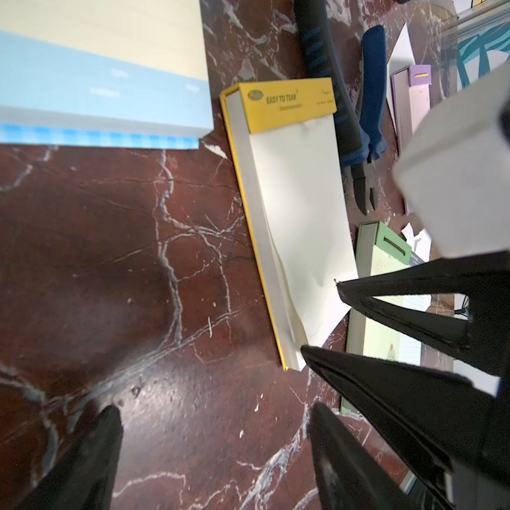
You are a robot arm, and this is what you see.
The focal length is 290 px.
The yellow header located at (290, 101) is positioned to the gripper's right.
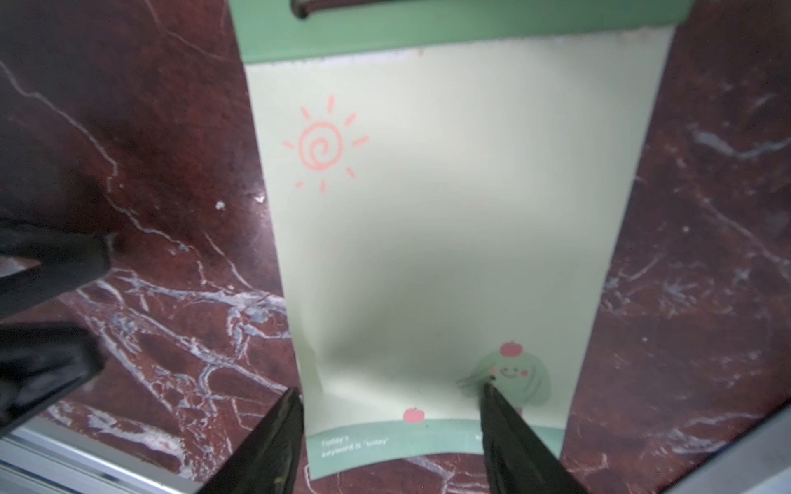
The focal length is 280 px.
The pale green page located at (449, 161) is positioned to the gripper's right.
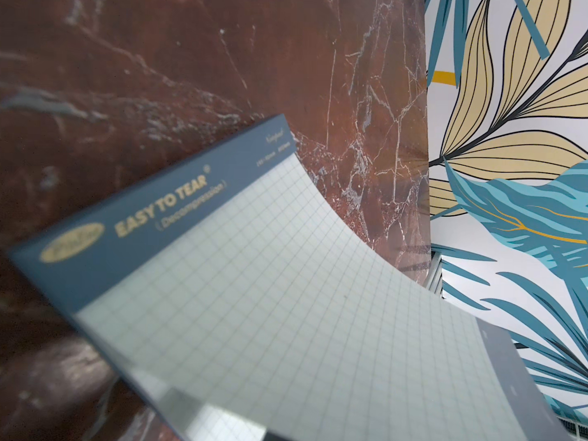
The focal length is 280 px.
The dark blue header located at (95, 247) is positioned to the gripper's left.
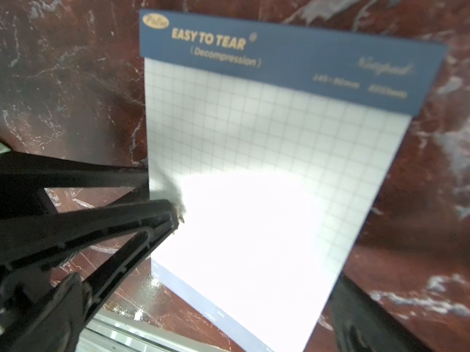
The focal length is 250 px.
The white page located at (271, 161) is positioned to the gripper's right.
